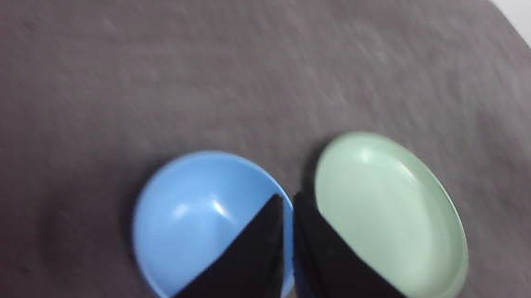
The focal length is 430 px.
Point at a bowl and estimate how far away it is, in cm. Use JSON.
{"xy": [380, 197], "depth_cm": 50.3}
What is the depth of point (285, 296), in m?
0.38
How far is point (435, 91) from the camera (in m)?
0.72
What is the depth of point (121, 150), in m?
0.40
